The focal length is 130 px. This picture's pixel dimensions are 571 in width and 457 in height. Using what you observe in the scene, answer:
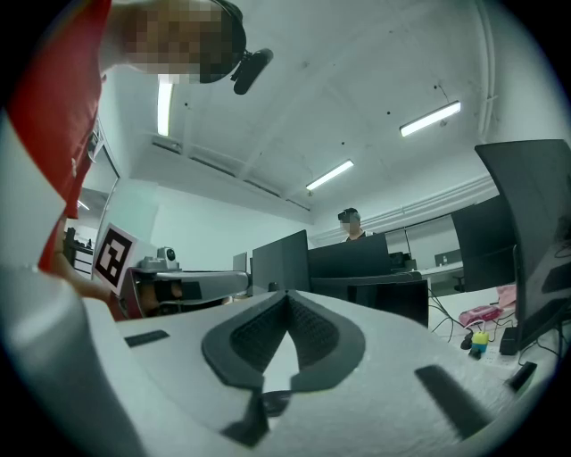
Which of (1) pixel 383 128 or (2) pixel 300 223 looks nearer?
(1) pixel 383 128

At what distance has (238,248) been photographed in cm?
293.9

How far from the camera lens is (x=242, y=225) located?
124.52 inches

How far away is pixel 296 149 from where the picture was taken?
107.67 inches

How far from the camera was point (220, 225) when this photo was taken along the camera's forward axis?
284.0cm

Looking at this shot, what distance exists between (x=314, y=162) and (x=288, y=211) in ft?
5.661

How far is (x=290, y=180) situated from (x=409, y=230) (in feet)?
10.753

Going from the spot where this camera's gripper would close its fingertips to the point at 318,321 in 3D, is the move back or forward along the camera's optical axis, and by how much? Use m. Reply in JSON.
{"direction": "back", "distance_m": 0.039}

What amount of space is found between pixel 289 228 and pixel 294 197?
1088 mm

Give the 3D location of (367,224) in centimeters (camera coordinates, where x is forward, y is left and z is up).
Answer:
(289.9, -190.4, 3.4)

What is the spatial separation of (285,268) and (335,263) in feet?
1.280

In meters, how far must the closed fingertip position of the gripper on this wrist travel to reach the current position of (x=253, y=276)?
0.923

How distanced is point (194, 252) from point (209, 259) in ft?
1.047

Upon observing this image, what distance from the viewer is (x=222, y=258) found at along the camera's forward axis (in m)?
2.657

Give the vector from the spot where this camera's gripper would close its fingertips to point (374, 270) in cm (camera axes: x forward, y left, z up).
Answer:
(52.0, -47.7, -18.8)

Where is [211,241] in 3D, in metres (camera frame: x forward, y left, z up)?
(2.622, 1.571, -0.328)

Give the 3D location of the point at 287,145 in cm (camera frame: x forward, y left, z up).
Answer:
(265.7, -2.9, 172.8)

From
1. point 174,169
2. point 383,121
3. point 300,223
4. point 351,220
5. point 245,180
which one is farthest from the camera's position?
point 300,223

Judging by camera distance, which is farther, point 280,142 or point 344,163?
point 280,142

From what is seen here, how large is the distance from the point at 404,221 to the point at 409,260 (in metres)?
0.813

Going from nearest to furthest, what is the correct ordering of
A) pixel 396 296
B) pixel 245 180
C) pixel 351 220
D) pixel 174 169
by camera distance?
pixel 396 296, pixel 351 220, pixel 174 169, pixel 245 180

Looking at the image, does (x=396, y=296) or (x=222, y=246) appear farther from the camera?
(x=222, y=246)

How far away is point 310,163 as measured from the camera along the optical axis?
3.093m

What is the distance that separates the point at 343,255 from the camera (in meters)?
0.803

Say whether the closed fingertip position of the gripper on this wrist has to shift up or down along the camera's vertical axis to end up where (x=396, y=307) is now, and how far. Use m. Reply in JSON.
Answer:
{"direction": "down", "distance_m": 0.228}

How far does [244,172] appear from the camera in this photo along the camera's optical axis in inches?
128.41

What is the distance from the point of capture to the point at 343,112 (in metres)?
1.823
